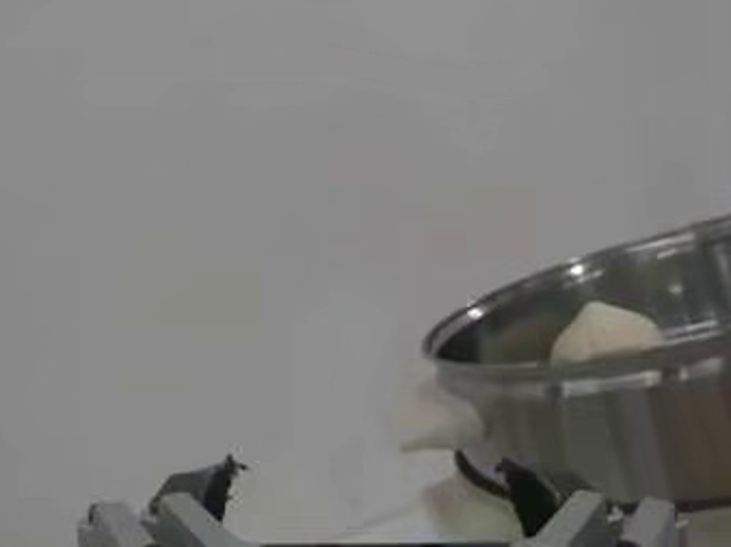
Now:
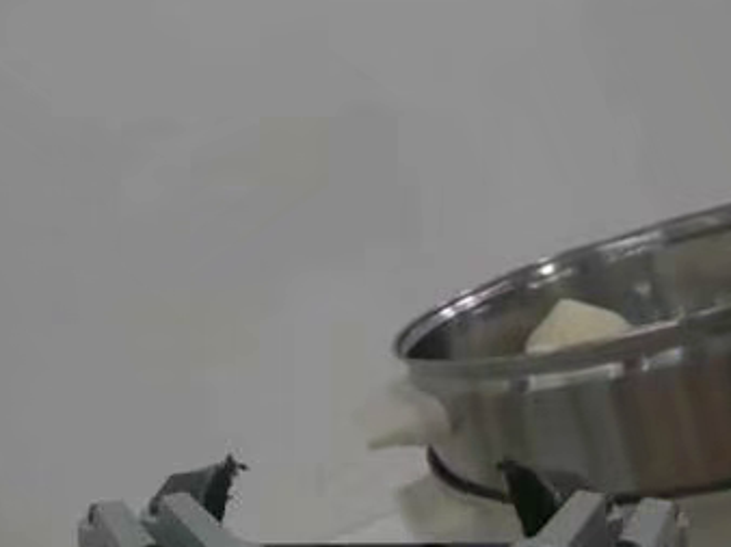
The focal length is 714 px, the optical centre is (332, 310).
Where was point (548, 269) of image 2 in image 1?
[578, 269]
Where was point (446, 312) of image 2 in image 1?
[474, 312]
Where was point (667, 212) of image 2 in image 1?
[701, 214]
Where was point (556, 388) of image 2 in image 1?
[592, 394]
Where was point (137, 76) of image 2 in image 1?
[160, 72]
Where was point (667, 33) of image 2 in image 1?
[696, 33]
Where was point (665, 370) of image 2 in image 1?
[704, 380]
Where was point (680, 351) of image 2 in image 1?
[720, 361]
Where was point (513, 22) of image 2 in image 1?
[540, 21]
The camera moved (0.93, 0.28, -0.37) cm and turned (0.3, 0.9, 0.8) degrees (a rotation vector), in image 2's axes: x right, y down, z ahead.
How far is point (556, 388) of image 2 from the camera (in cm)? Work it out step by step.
Match in image 1: (592, 394)
Lens distortion: small
With the camera's turn undone = (592, 394) rotated by (-0.3, -0.9, -0.8) degrees = (581, 394)
Shift in x = 581 - 556 = 25 px
Pixels from centre = 581 - 332 = 249 px
Depth = (focal length * move right - pixels from centre * move ahead) / shift = (714 * 0.93 - 249 * (-0.37)) / 25 = (664.02 - (-92.13)) / 25 = 756.15 / 25 = 30.2 cm
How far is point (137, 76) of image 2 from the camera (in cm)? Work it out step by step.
Match in image 1: (160, 72)
Lens distortion: small
With the camera's turn undone = (160, 72) rotated by (-0.3, -0.9, -0.8) degrees = (145, 78)
Shift in x = 145 - 137 = 8 px, too small to triangulate
Depth by eye ~ 65.3 cm
